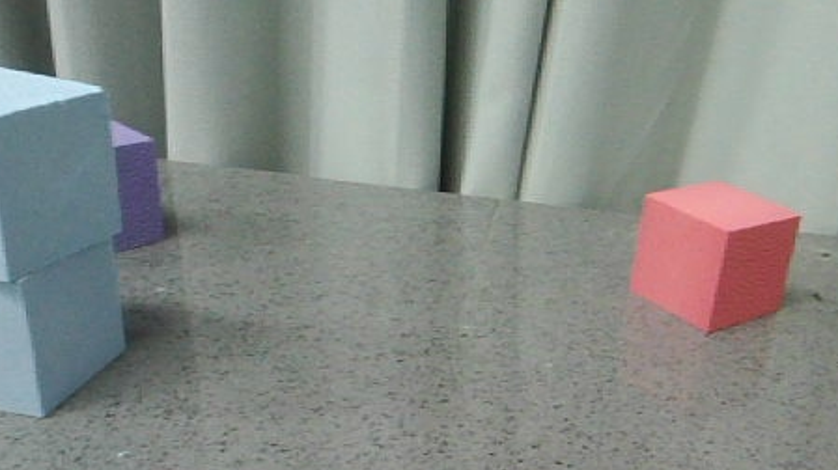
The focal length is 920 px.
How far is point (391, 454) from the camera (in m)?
0.369
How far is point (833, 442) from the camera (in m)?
0.408
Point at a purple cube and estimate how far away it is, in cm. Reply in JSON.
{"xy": [133, 146], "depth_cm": 50.0}
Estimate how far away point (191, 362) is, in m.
0.418
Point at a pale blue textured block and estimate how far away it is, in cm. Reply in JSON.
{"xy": [28, 193], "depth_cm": 33.9}
